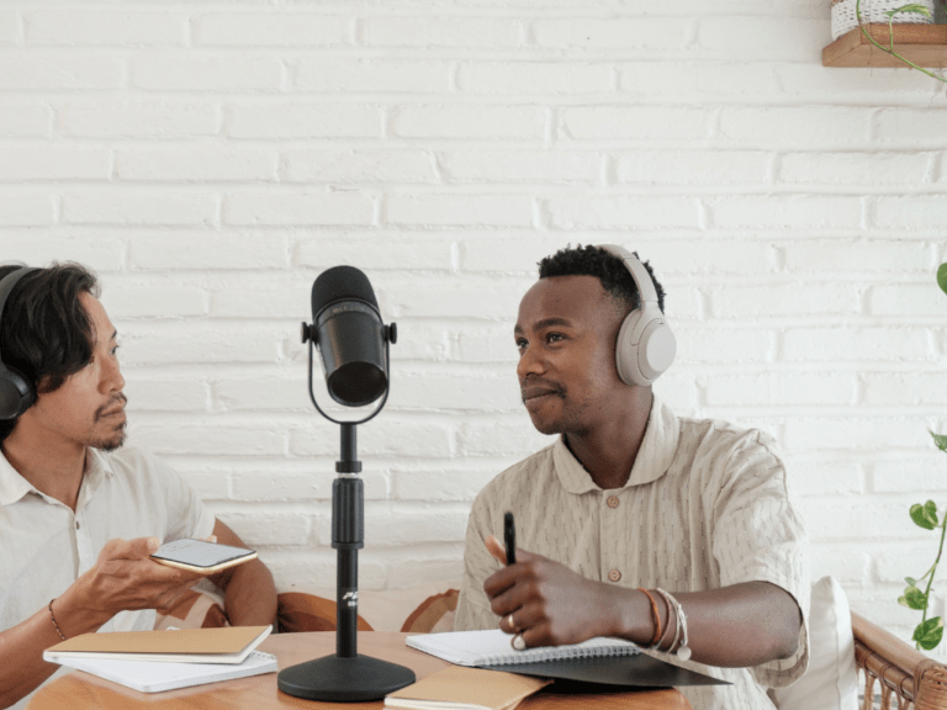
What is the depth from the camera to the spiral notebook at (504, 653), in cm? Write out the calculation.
Edges: (412, 647), (642, 649)
Real size across the view ~ 30.1 cm
Size in pixels = sqrt((642 - 412)**2 + (649 - 647)**2) = 230 px
Focal length ~ 900 px
Depth = focal length * real size / size in pixels = 900 * 30.1 / 230 = 117.8 cm
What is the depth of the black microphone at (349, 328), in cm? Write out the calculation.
Edges: (321, 273), (381, 397)
Real size across the view ~ 15.9 cm
Size in pixels = sqrt((381 - 321)**2 + (397 - 273)**2) = 138 px
Depth = focal length * real size / size in pixels = 900 * 15.9 / 138 = 103.7 cm
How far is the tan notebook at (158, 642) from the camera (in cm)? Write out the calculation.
Edges: (55, 645), (259, 645)
Real size across the view ~ 26.3 cm
Size in pixels = 259 - 55 = 204 px
Depth = focal length * real size / size in pixels = 900 * 26.3 / 204 = 116.0 cm
